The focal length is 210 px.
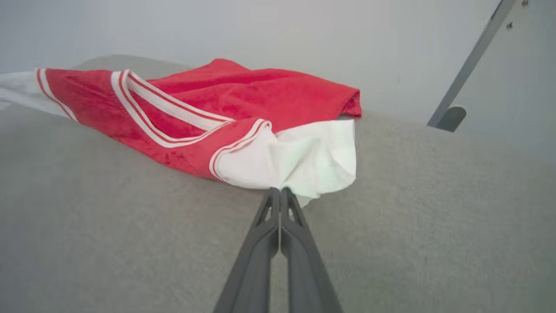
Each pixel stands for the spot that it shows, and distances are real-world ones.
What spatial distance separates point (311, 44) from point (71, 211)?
53.5 cm

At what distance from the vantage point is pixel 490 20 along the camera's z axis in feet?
1.160

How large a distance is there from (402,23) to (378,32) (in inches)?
1.77

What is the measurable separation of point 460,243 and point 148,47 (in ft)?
3.006

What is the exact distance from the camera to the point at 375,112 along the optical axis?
33.3 centimetres

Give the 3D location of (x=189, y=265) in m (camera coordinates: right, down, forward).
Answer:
(-0.078, 0.098, 0.190)

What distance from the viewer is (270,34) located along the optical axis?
0.542 m

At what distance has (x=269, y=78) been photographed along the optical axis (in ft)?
1.279

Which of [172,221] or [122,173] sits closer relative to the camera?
[172,221]

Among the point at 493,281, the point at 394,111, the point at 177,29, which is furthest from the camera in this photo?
the point at 177,29

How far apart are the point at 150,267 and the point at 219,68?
0.361m

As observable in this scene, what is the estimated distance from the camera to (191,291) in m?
0.178

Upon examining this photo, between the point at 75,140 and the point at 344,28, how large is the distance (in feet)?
1.719

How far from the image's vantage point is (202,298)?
0.175m

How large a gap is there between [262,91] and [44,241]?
0.322 meters

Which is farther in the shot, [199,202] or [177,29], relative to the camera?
[177,29]

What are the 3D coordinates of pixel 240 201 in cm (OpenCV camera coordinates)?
(-3.9, 4.7, 22.5)

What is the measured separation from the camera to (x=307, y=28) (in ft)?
1.611

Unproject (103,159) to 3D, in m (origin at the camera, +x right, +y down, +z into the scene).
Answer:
(-0.221, 0.004, 0.267)

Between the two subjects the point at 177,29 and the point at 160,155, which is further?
the point at 177,29

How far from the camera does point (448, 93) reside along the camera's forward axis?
499mm

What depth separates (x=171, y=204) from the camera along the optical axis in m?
0.225

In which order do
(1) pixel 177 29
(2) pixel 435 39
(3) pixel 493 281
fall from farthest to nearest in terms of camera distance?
(1) pixel 177 29 → (2) pixel 435 39 → (3) pixel 493 281
